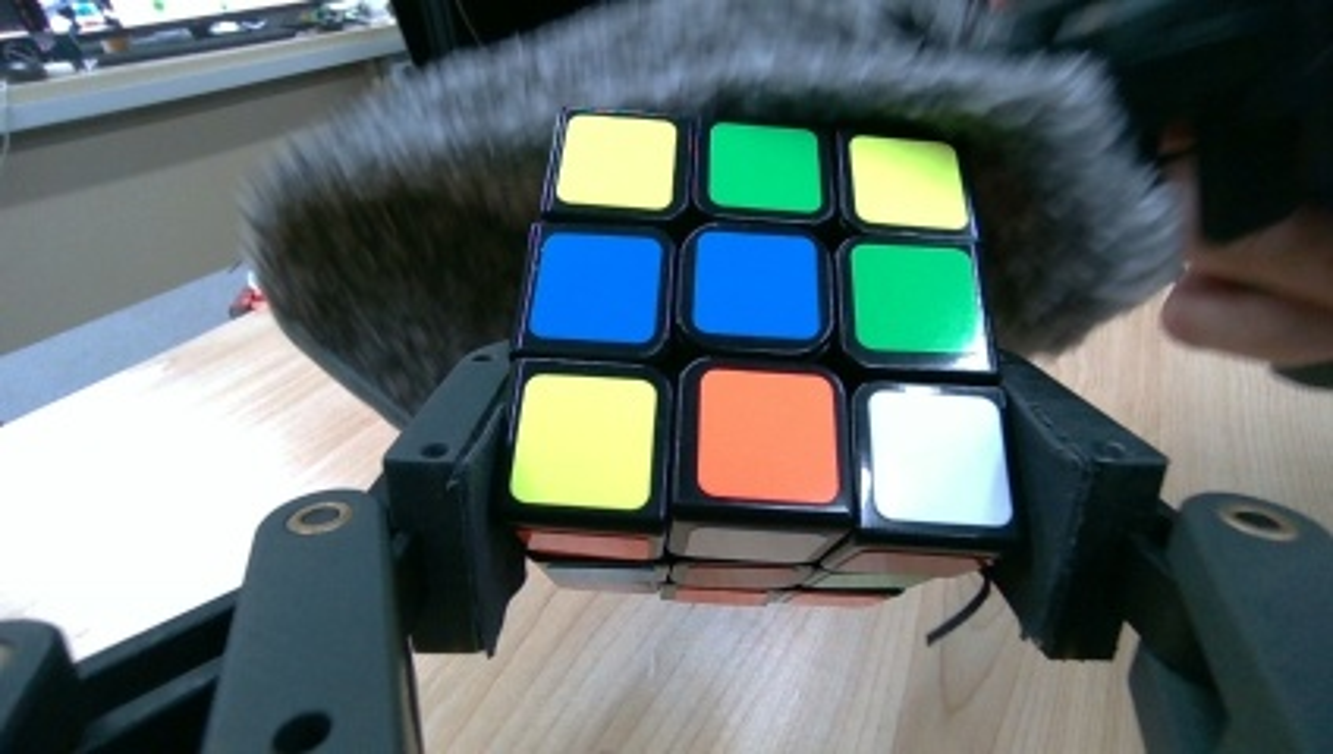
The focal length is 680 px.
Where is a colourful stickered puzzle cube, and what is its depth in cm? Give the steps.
Pixel: (756, 457)
Endpoints: (512, 346), (995, 381)
Apparent size = √((995 − 512)² + (381 − 346)²) = 484 px
Real size ≈ 6.3 cm
Depth = focal length × real size / apparent size = 680 × 6.3 / 484 = 8.9 cm
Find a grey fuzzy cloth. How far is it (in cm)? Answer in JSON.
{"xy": [853, 64], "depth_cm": 11.1}
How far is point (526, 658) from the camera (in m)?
0.212
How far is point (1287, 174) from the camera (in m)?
0.109
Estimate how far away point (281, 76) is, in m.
1.449
